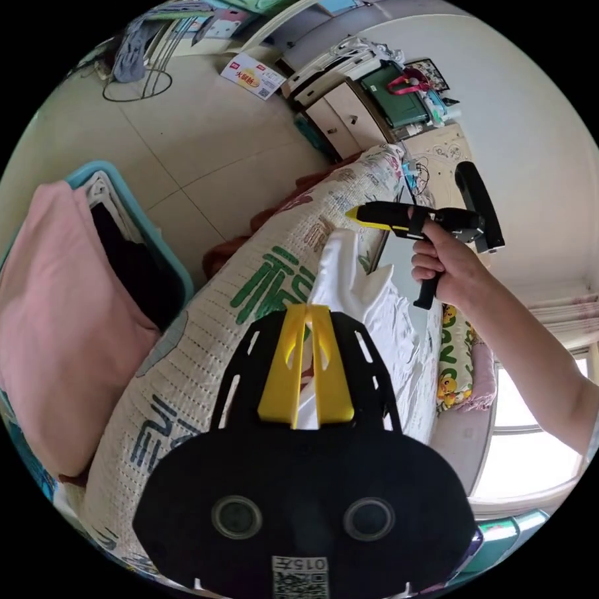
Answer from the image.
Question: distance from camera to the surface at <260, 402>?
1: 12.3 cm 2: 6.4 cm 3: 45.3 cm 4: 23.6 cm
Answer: 2: 6.4 cm

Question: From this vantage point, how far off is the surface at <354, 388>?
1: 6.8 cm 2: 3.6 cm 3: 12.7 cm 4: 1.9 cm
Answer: 1: 6.8 cm

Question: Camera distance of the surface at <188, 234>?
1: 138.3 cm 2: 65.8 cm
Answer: 2: 65.8 cm

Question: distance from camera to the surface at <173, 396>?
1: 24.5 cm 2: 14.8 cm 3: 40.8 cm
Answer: 2: 14.8 cm

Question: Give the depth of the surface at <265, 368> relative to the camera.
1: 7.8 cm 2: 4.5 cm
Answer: 1: 7.8 cm

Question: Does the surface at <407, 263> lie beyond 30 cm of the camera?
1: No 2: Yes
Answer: 2: Yes

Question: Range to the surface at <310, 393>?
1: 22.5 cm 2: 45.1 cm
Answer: 1: 22.5 cm

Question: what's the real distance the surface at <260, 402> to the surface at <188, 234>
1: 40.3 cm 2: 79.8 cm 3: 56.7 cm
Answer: 2: 79.8 cm

